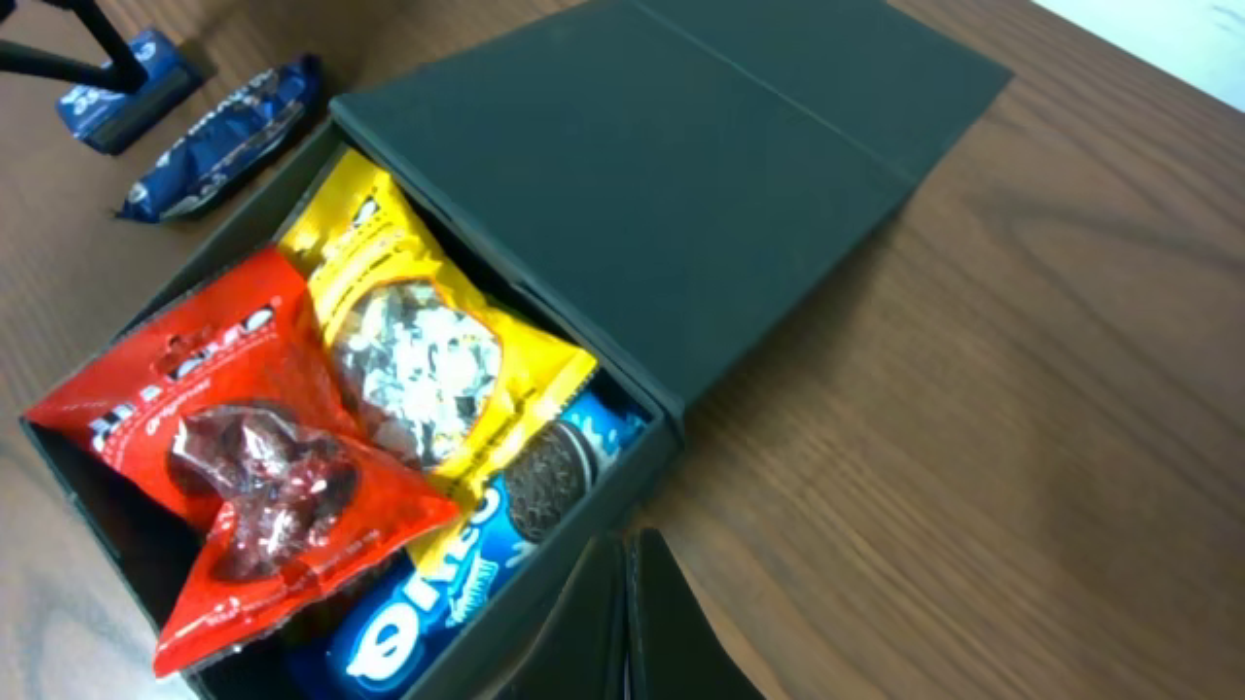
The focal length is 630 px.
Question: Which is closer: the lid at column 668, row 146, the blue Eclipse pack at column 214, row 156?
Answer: That's the lid.

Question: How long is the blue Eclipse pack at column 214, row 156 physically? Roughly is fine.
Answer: close to 5 inches

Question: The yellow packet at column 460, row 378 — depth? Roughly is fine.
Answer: Close to 10 inches.

